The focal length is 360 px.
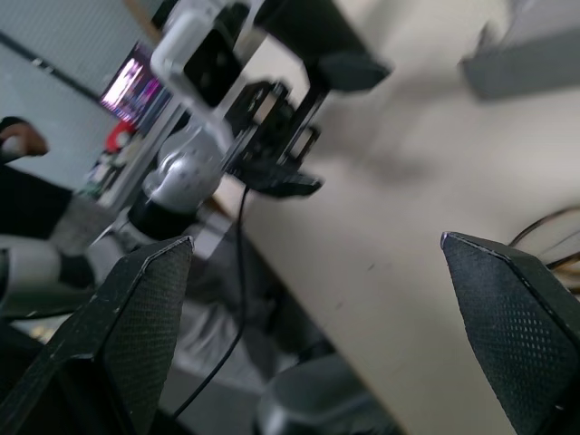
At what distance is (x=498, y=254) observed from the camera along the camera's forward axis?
7.7cm

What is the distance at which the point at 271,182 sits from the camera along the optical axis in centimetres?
20.6

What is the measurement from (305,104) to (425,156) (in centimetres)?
9.8

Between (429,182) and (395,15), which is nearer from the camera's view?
(429,182)

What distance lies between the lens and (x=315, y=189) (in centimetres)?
19.5

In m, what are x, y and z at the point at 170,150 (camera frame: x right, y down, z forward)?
(-0.106, -0.059, 0.322)

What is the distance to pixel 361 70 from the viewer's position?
0.22 metres

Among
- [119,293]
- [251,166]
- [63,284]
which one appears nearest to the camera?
[119,293]

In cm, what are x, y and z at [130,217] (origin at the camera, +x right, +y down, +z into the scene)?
(-16.1, 0.1, 36.3)

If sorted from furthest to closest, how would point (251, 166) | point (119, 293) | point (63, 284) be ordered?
point (63, 284) > point (251, 166) > point (119, 293)

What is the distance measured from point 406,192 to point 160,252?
223 mm

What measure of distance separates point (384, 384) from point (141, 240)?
268mm

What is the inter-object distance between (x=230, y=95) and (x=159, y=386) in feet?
0.70

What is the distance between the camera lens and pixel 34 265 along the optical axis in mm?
301

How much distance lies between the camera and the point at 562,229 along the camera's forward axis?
18.3 centimetres

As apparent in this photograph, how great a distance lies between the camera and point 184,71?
8.34 inches

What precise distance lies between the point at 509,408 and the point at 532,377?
0.01m

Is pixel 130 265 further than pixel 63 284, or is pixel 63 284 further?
pixel 63 284

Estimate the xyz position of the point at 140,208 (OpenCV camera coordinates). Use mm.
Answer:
(-147, -7, 353)

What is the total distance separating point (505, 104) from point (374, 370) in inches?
7.75

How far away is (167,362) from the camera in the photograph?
7.9 centimetres

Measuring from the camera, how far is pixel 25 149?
952mm

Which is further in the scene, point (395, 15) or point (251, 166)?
point (395, 15)
